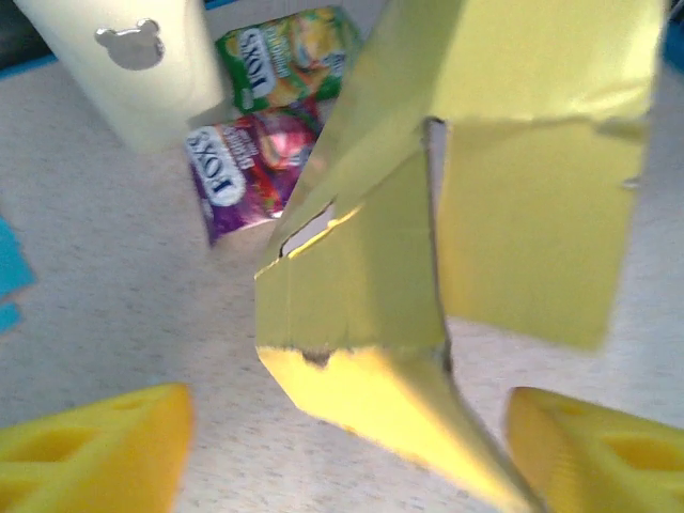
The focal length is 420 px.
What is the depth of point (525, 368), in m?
0.331
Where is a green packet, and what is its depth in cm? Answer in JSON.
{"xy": [289, 59], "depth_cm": 44.9}
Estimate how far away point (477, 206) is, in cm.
5.7
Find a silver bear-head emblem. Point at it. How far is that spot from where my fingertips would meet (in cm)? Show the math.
Where the fingertips would meet: pixel (347, 408), depth ≈ 9.3 cm
Silver bear-head emblem: pixel (136, 48), depth ≈ 32.8 cm
Forward = object depth - fingertip depth = 32.8 - 9.3 = 23.5 cm
Right of the fingertips ≈ -16.5 cm
Down from the fingertips ≈ -19.9 cm
Distance = √(forward² + right² + down²) = √(23.5² + (-16.5)² + (-19.9)²) = 34.9 cm
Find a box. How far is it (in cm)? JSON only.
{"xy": [464, 191], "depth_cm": 5.8}
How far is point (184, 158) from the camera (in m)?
0.426
